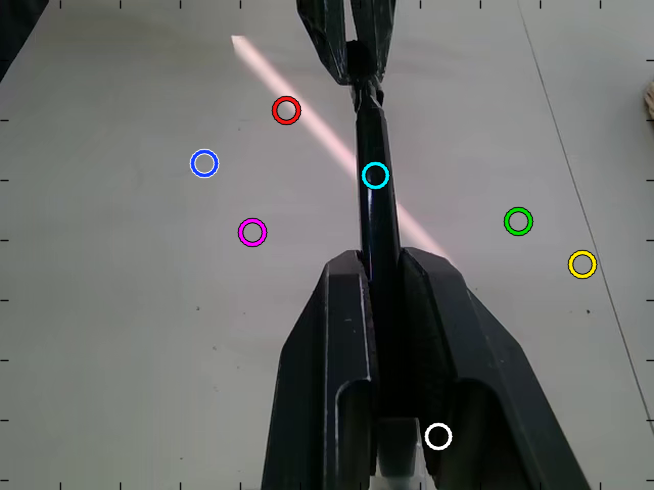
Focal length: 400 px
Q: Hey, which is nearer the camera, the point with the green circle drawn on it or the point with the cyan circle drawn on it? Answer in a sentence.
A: The closer one is the point with the cyan circle drawn on it.
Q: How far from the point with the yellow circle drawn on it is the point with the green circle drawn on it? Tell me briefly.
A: Roughly 0.051 m in a straight line.
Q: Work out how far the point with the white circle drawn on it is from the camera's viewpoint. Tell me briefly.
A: Depth: 0.063 m.
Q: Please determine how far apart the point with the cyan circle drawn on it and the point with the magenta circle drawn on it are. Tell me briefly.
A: Roughly 0.131 m.
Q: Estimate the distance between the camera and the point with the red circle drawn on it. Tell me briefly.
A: Estimated at 0.271 m.
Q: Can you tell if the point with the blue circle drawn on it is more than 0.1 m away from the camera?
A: Yep
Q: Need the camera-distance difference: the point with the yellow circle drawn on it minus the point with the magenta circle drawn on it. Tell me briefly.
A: It's 0.046 m deeper.
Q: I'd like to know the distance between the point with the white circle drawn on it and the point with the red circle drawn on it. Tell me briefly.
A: Just about 0.244 m.
